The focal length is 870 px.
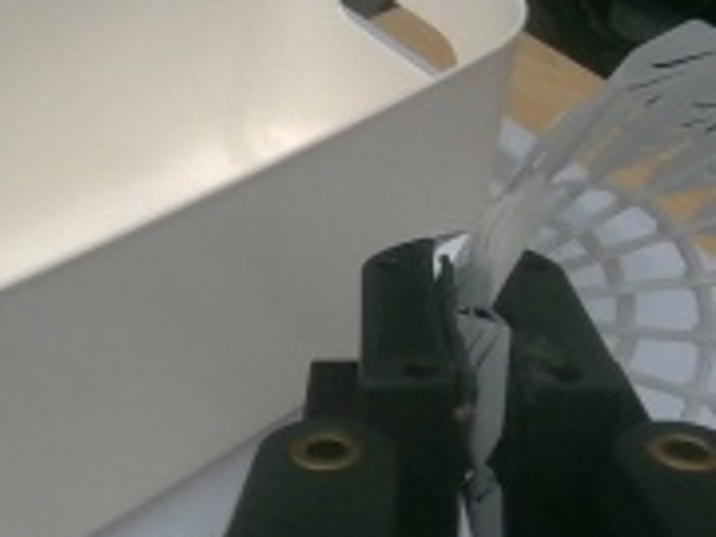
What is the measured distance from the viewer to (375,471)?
72 millimetres

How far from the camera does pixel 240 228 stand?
0.252m

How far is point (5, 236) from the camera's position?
0.413 meters

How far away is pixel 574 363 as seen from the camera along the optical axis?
0.083 meters

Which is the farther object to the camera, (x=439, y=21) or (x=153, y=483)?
(x=439, y=21)

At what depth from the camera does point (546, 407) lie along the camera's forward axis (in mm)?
78

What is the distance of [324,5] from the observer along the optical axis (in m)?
0.407

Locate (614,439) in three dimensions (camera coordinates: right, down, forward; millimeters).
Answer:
(23, 15, 76)

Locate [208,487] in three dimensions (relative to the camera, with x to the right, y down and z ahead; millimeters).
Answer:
(-58, 85, 335)

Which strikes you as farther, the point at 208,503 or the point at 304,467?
the point at 208,503

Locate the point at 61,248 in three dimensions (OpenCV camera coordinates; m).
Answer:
(-0.143, -0.010, 0.421)

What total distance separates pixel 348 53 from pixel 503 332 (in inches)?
13.20

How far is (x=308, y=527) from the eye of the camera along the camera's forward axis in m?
0.065

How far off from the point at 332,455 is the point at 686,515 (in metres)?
0.029

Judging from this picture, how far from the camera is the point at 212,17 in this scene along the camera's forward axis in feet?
1.381

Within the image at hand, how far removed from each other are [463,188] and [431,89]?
6.2 cm

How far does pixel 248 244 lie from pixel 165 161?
0.206 m

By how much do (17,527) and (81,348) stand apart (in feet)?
0.266

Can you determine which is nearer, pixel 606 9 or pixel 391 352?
pixel 391 352

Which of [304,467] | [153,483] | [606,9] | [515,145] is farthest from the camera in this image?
[606,9]

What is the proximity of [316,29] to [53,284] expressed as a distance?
0.238 m

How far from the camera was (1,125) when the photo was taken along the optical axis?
38.5 centimetres

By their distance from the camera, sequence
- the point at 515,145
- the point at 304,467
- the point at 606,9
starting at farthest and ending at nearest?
the point at 606,9
the point at 515,145
the point at 304,467
